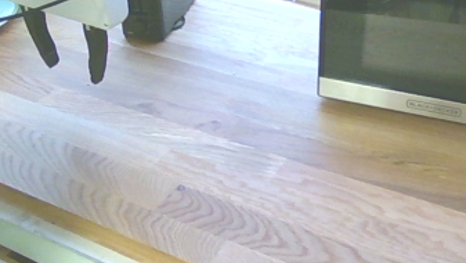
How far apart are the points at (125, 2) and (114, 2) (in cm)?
1.9
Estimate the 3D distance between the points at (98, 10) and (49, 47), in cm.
16.0
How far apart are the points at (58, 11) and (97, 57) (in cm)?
7.4
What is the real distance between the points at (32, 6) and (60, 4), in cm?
5.6
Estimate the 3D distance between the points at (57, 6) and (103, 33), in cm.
6.3
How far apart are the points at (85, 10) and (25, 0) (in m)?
0.106
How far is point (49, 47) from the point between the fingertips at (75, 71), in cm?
4.9
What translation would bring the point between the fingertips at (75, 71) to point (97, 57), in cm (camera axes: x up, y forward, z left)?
1.9, -4.4, -4.6
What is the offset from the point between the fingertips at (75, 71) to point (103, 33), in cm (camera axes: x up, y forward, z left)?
4.9, -5.4, -5.7
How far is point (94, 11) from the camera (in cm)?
65.3
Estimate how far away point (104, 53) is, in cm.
72.1
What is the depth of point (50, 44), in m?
0.758
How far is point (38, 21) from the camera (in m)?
0.729
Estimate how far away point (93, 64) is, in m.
0.712
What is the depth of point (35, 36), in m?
0.744
